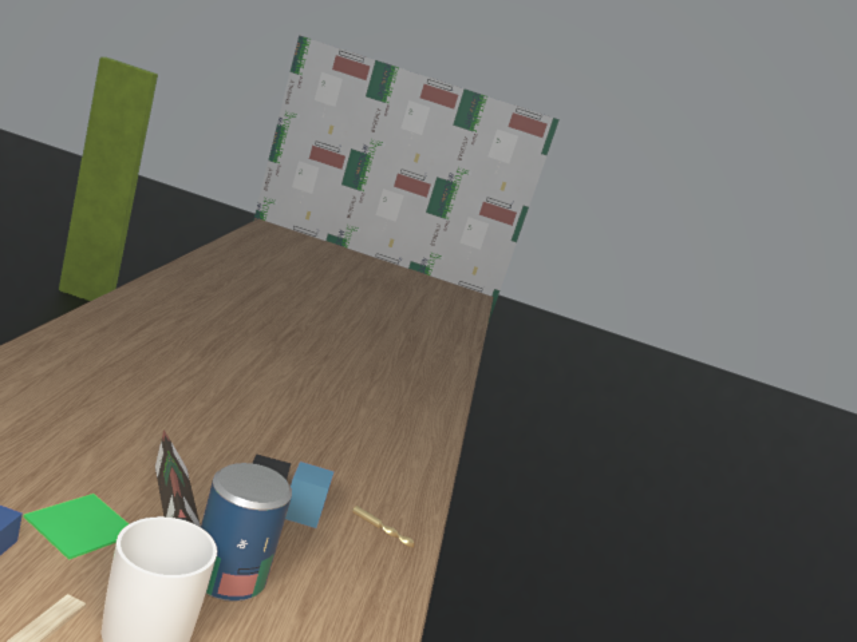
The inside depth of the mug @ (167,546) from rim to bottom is 87 mm.
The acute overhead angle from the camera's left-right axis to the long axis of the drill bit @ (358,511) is 30°.
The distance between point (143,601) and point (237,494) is 125 mm.
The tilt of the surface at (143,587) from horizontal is 89°.
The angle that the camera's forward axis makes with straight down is 73°.
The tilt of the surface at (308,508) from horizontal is 90°.
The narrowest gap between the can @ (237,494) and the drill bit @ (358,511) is 166 mm.
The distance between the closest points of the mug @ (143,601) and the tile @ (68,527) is 77 mm.
